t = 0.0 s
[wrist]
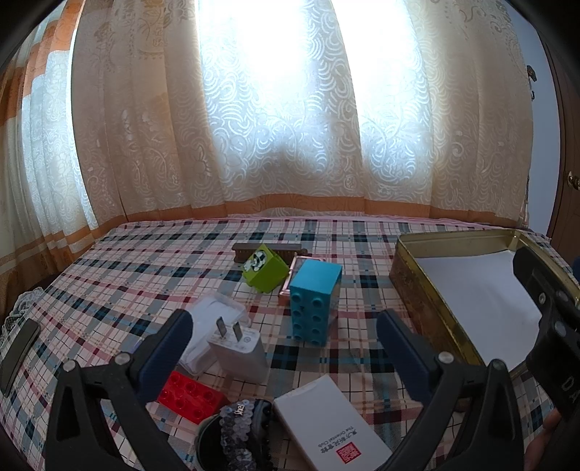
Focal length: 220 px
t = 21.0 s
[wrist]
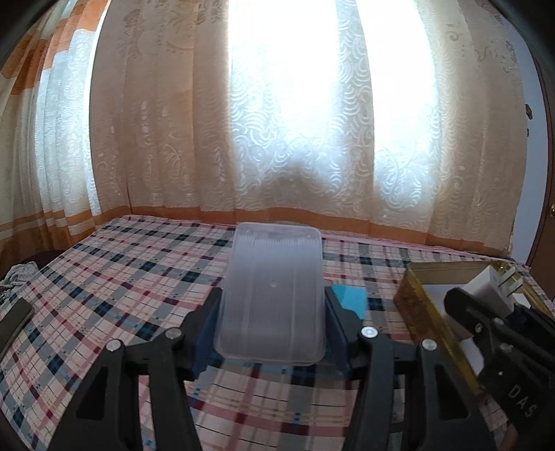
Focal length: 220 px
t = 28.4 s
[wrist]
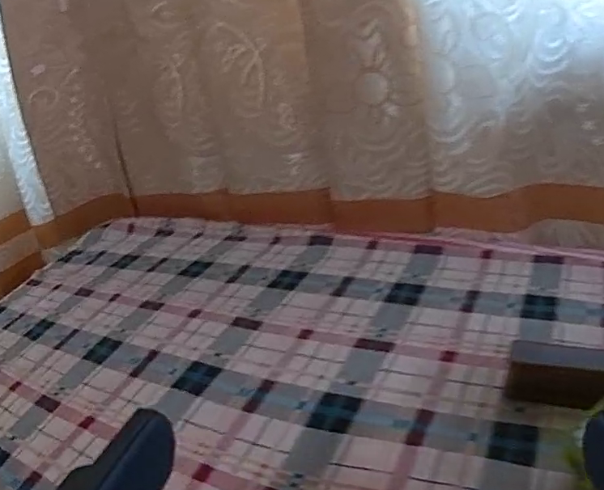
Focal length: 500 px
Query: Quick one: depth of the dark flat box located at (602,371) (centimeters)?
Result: 17.9
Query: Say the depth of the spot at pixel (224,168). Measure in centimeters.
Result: 43.7
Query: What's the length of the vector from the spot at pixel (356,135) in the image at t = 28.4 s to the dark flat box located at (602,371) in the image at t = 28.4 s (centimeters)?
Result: 24.3
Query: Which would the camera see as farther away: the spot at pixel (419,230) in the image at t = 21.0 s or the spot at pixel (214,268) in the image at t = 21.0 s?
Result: spot at pixel (419,230) in the image at t = 21.0 s
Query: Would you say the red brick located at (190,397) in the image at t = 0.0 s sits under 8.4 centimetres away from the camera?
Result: no
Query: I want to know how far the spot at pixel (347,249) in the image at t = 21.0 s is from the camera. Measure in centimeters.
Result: 36.7
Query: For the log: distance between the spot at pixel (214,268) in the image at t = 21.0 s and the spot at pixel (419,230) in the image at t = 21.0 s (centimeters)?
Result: 40.4
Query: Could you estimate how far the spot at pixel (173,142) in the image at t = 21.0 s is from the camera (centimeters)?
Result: 39.4
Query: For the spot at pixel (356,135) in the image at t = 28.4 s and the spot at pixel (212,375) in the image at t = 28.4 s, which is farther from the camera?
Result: spot at pixel (356,135) in the image at t = 28.4 s
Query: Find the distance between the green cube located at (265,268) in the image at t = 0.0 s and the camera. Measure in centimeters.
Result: 22.8
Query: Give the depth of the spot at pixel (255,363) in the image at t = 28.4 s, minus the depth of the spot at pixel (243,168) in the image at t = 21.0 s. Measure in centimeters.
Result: -12.3
